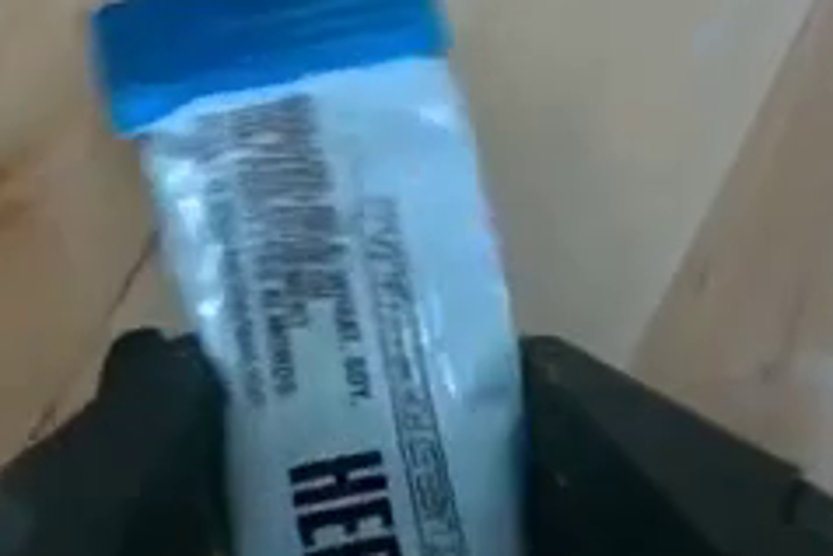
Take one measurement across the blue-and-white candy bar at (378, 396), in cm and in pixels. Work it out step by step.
Physical span ≈ 2.5 cm
Edges: (227, 433), (519, 362)
Span in pixels = √((519 - 227)² + (433 - 362)²) = 301 px
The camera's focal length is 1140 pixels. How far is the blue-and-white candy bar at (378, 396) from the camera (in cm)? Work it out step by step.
Distance = focal length · physical span / span in pixels = 1140 · 2.5 / 301 = 9.5 cm
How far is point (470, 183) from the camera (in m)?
0.10
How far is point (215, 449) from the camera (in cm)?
9.6
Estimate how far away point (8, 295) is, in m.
0.10
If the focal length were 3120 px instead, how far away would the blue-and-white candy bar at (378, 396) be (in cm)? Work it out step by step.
Distance = focal length · physical span / span in pixels = 3120 · 2.5 / 301 = 25.9 cm
